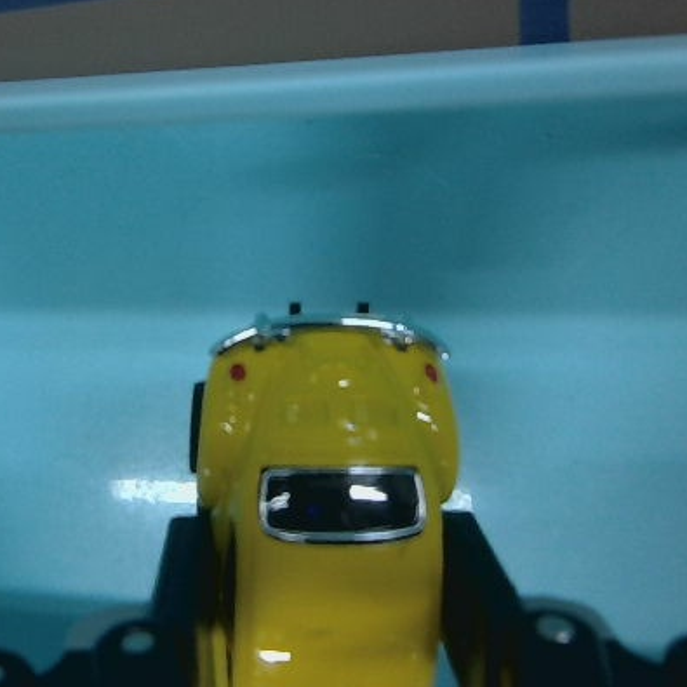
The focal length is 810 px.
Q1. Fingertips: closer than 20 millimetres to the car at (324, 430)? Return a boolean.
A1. False

